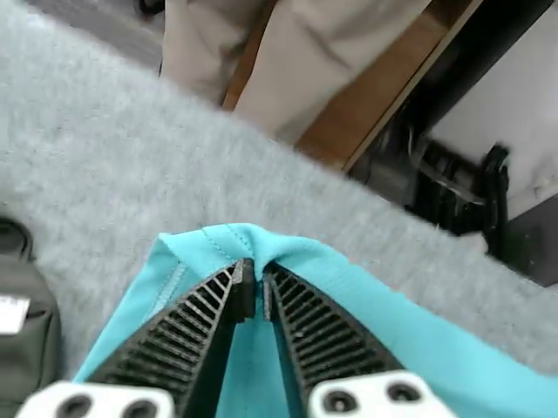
(1) How far away from the viewer does point (472,144) sit? [mm]
Solution: The camera's distance to point (472,144) comes out to 1063 mm.
(2) How far is point (443,210) from where the picture was taken? [mm]
Solution: From the lens, point (443,210) is about 1065 mm away.
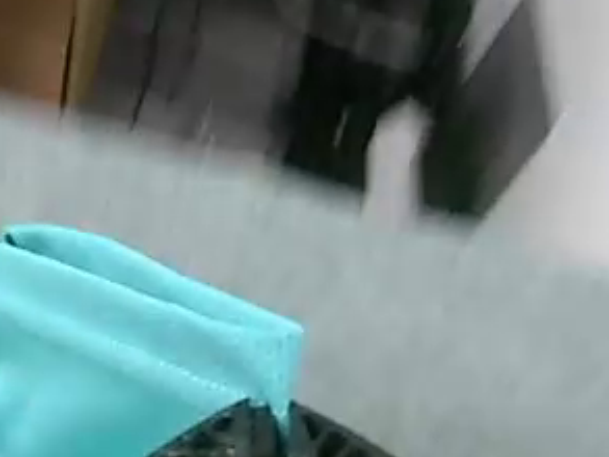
(3) How far away from the viewer does point (605,389) sit? [mm]
Solution: The camera's distance to point (605,389) comes out to 494 mm.
(4) How far is point (15,160) from where the picture was taken? [mm]
Solution: From the lens, point (15,160) is about 494 mm away.
